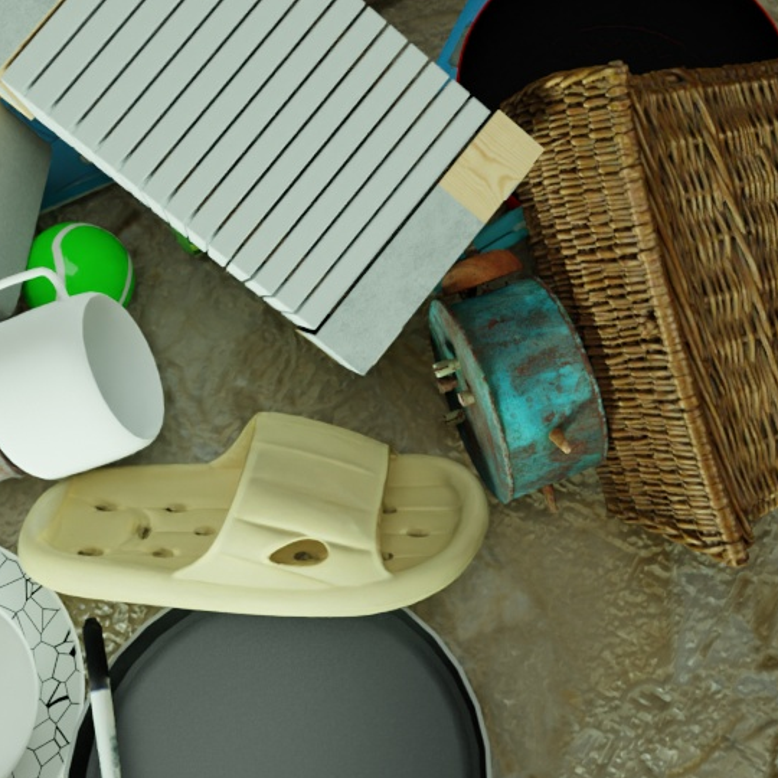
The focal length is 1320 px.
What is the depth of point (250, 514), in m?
0.678
